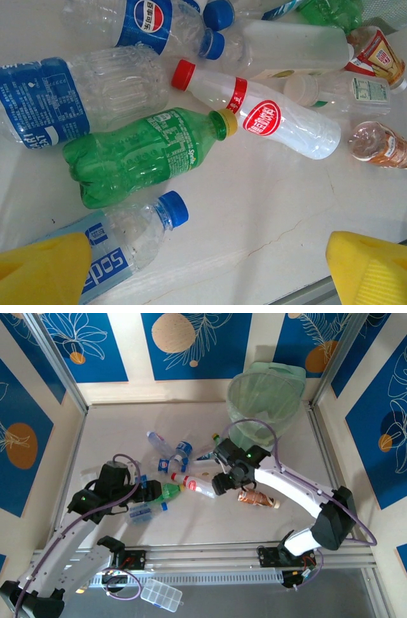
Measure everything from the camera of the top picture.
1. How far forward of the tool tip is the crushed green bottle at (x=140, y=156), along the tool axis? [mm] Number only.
108
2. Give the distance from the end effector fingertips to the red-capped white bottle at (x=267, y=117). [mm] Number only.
199
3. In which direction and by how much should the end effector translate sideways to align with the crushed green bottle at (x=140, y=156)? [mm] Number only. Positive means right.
-53
